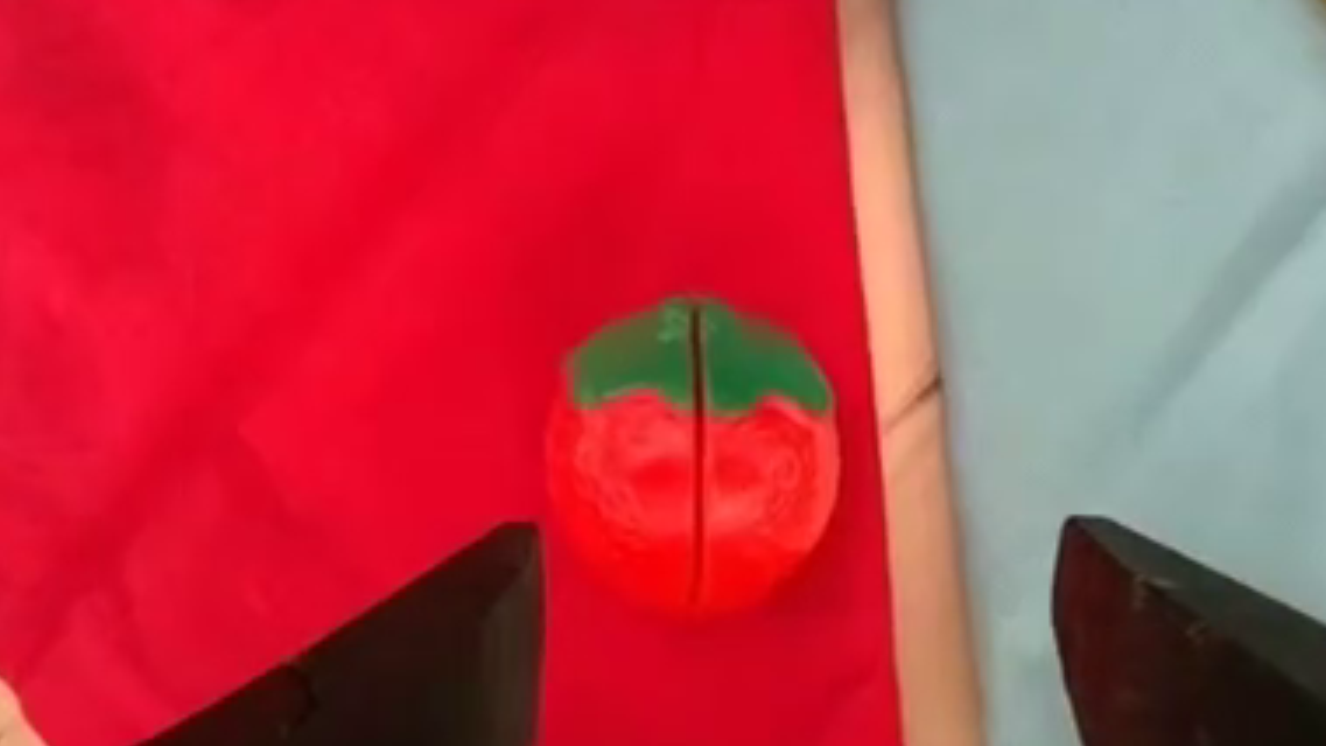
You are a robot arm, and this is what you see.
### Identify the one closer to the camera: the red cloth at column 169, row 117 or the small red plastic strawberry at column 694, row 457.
the small red plastic strawberry

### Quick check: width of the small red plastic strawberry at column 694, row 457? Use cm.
4.0 cm

